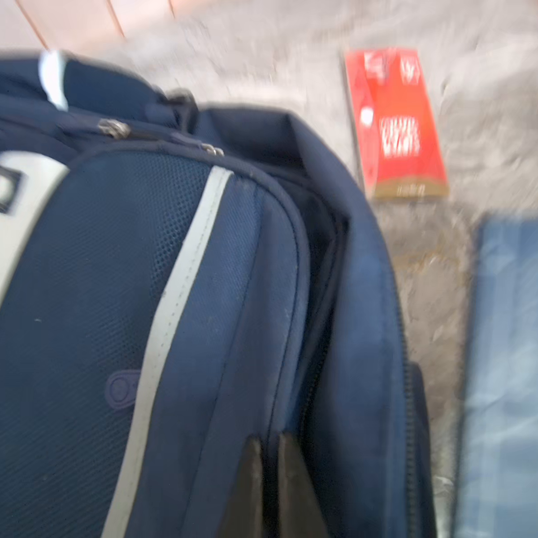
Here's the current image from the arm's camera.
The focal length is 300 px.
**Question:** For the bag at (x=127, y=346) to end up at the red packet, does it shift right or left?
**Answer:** right

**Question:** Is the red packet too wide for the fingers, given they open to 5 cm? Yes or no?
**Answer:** Yes

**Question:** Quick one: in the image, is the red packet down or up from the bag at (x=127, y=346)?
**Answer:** up

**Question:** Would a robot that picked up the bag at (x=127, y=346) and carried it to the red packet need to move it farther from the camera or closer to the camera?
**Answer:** farther

